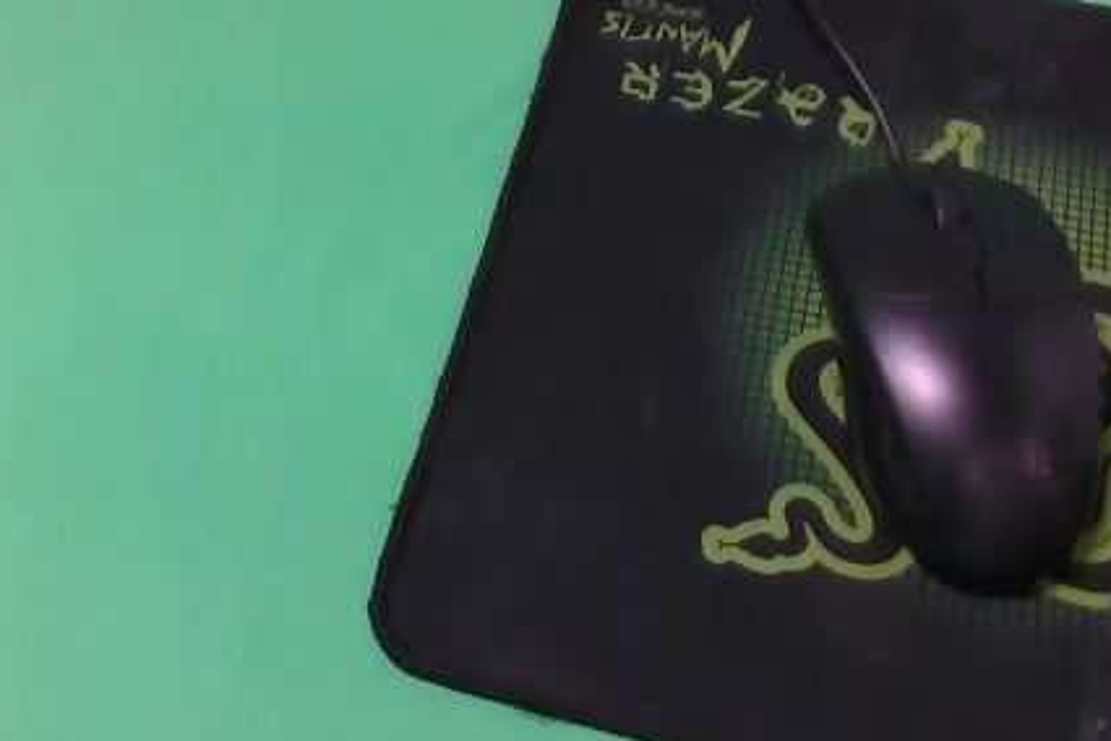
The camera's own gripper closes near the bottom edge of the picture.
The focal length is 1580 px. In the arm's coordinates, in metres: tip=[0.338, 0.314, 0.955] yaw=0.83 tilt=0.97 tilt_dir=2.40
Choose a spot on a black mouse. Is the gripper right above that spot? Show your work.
Black mouse: pixel (953, 280)
Where the gripper would land: below the image
Offset right in the image ≈ 0.136 m
Offset up in the image ≈ 0.171 m
Image right, in the arm's axes = (cos(yaw), sin(yaw)) = (cos(0.83), sin(0.83)) = (0.675, 0.738)
Image up, in the arm's axes = (-sin(yaw), cos(yaw)) = (-0.738, 0.675)
Move = offset right · image right + offset up · image up = 0.136 · (0.675, 0.738) + 0.171 · (-0.738, 0.675) = (-0.034, 0.216) m
New position = tip + move = (0.338, 0.314) + (-0.034, 0.216) = (0.304, 0.530) m
Distance to move = √((-0.034)² + 0.216²) = 0.219 m
Lined up (within 0.02 m)? 0.219 ≥ 0.02, so no
